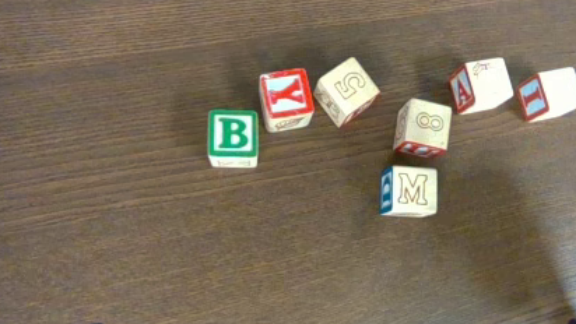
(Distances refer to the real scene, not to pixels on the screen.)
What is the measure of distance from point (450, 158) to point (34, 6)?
1.010 ft

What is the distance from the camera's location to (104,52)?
1.074 ft

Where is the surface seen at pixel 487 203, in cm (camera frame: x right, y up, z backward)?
(14.8, -3.1, -32.3)

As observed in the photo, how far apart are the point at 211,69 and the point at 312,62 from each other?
0.236ft

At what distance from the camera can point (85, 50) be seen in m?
0.33

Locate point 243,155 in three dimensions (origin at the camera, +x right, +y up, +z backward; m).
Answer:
(-0.026, 0.003, -0.286)

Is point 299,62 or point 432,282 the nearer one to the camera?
point 432,282

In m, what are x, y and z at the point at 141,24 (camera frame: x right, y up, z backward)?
(-0.100, 0.095, -0.334)

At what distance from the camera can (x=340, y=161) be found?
0.32 meters

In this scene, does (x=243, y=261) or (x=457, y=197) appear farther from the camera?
(x=457, y=197)

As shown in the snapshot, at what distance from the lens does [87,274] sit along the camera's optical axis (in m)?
0.29

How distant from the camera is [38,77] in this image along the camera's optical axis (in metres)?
0.32

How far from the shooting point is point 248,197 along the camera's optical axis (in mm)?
312

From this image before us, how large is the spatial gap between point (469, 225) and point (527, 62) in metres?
0.15

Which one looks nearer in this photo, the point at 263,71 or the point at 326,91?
the point at 326,91

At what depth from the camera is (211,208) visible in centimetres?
30.8

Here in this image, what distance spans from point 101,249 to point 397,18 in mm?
267

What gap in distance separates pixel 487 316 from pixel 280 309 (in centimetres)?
14.7

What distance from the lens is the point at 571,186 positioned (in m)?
0.33

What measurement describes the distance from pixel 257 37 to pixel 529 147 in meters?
0.22

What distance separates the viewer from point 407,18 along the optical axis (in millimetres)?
352
